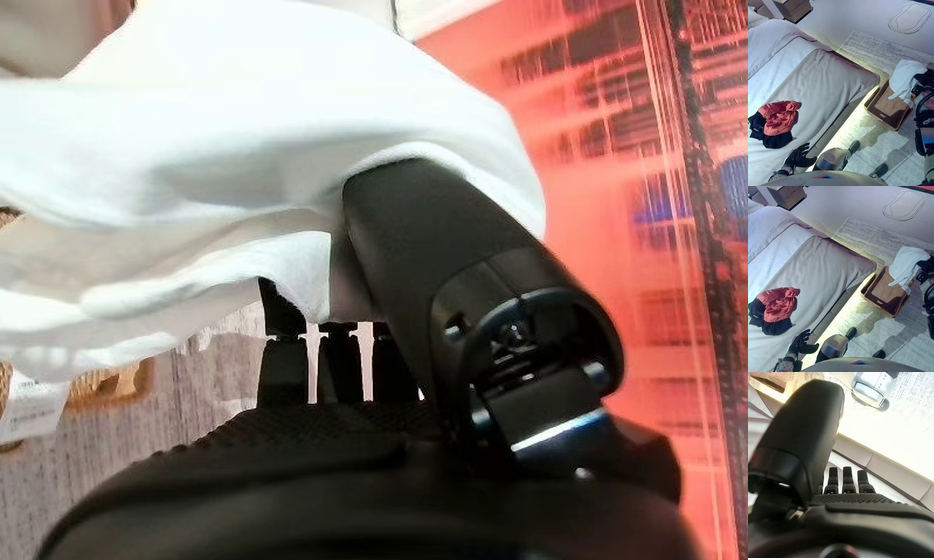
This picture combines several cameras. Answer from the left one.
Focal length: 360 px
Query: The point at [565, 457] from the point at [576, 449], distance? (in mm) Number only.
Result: 2
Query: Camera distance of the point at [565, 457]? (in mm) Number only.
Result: 49
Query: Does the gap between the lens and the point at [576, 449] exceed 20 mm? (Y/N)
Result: Y.
